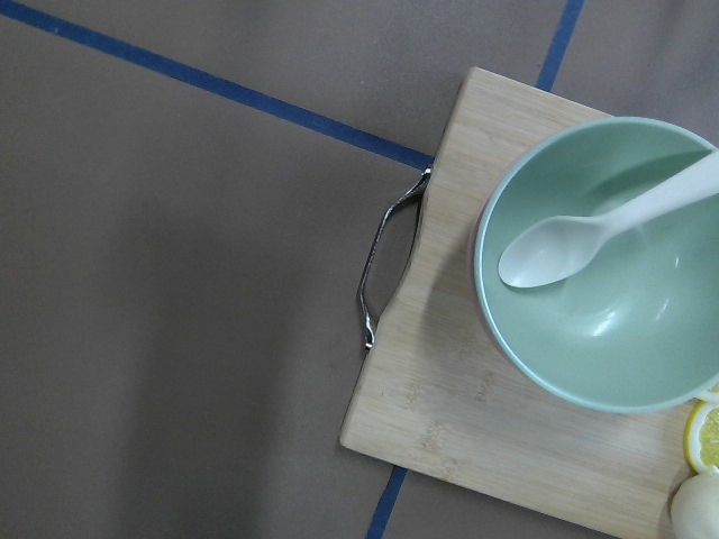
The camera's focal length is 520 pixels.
Report the depth value at the spot at pixel x=207, y=236. Around 314 millimeters.
Check: the spot at pixel x=362, y=454 nearer than 200 millimeters to camera? (yes/no) No.
How far is the spot at pixel x=604, y=426 from me, looking through this camera? Around 316 millimeters.
So which is further, the spot at pixel x=585, y=396 or the spot at pixel x=45, y=334? The spot at pixel x=45, y=334.
Tell me the distance between the camera and the spot at pixel x=440, y=268. Around 307 millimeters.
Does the spot at pixel x=560, y=108 lie beyond 610 millimeters of the camera? (yes/no) No.
How much is the distance from the spot at pixel x=604, y=426 to the spot at pixel x=45, y=334? Around 344 millimeters.
I'm wondering how far the spot at pixel x=440, y=268 is from the spot at pixel x=585, y=396. Around 105 millimeters.
